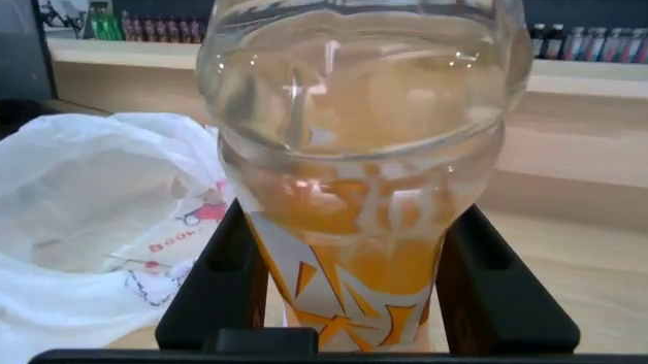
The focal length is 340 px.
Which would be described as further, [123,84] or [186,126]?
[123,84]

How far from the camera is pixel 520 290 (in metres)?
0.074

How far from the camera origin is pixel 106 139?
42.0 cm

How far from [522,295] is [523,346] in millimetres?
12

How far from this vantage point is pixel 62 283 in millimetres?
297

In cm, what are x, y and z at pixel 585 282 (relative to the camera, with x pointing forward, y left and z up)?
(35.4, -27.5, -10.5)

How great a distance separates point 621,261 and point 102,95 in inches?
35.99

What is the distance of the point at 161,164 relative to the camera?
1.566 feet

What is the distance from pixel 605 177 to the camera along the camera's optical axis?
53.0 centimetres

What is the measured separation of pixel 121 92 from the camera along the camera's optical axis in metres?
0.692

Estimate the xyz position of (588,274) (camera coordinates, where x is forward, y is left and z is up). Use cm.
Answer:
(36.3, -28.5, -10.0)

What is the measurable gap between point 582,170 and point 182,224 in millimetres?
604

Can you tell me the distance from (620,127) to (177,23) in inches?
79.25

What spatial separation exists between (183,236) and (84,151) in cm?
16.5

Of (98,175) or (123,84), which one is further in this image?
(123,84)

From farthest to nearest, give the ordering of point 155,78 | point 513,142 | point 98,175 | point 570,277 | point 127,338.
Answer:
point 155,78 > point 513,142 > point 98,175 > point 570,277 > point 127,338

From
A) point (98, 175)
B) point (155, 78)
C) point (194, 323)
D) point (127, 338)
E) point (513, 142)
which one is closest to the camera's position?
point (194, 323)

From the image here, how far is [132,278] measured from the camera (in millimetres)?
303

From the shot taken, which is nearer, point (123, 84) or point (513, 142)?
point (513, 142)

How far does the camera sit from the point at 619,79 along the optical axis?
1.283ft

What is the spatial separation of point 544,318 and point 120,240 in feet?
1.462

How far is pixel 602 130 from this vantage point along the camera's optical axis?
1.631 feet

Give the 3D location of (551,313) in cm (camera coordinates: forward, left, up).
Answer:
(6.8, -4.6, -2.7)
